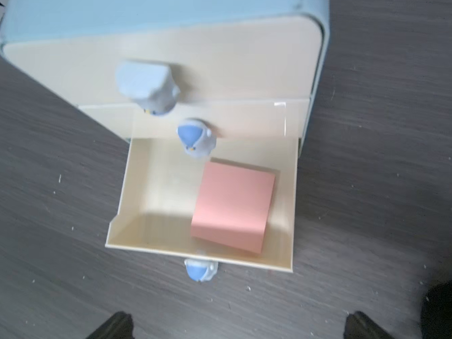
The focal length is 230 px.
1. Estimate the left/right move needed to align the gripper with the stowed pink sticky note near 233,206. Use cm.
Left: 1.2 cm.
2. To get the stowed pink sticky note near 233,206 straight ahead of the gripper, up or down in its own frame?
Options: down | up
down
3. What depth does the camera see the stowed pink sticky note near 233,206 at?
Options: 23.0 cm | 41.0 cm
23.0 cm
